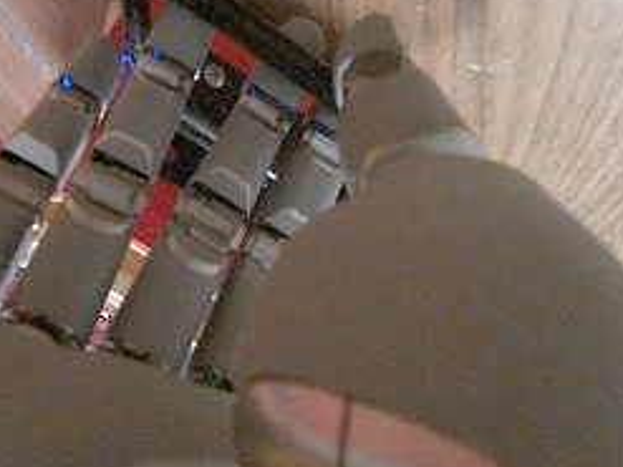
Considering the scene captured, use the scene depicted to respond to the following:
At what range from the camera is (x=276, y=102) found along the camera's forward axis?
0.13 m

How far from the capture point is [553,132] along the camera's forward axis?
20.3cm

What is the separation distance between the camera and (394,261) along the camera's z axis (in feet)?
0.20

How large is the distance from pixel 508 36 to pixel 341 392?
0.483ft

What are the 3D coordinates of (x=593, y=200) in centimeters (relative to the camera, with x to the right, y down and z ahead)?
(9.9, -1.1, 22.6)

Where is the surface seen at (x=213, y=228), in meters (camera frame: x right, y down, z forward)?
(-0.022, -0.001, 0.119)

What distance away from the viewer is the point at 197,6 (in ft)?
0.42

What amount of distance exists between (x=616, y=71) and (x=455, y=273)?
0.14 m

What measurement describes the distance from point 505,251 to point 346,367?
1.9 centimetres

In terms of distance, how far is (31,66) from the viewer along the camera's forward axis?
38.0 centimetres

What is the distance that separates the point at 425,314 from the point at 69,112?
8.9 centimetres

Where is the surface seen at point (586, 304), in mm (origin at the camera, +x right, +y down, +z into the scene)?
(24, 6, 58)

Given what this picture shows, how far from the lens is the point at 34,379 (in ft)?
0.21

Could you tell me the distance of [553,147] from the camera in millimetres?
210

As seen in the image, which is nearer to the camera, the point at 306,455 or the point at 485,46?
the point at 306,455

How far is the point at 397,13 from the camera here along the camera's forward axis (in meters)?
0.18

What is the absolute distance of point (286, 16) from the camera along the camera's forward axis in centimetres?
20.7

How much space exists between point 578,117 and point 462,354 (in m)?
0.16

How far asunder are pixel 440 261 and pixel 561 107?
15.1 centimetres
